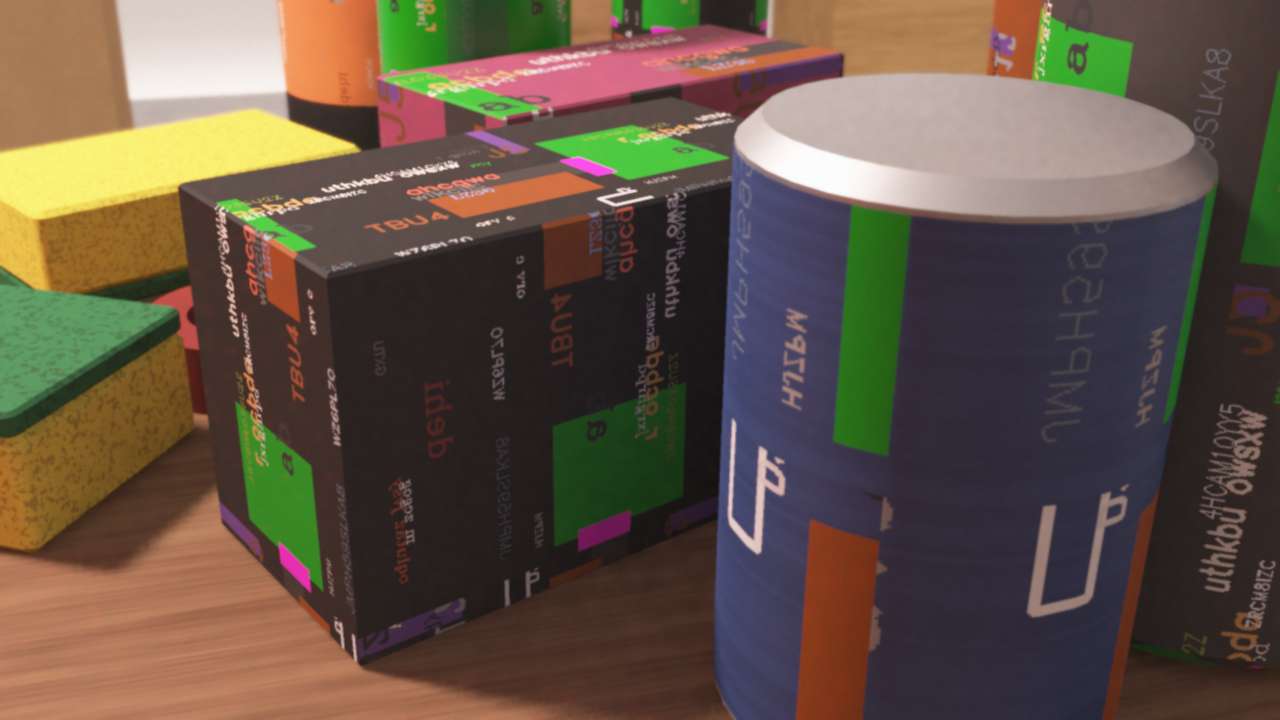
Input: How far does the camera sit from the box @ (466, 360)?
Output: 254 mm
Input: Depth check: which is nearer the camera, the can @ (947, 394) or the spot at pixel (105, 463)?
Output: The can @ (947, 394)
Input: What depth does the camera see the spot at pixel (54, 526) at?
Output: 302 mm
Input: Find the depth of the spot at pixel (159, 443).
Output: 337 mm
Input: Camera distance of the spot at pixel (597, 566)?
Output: 295 mm
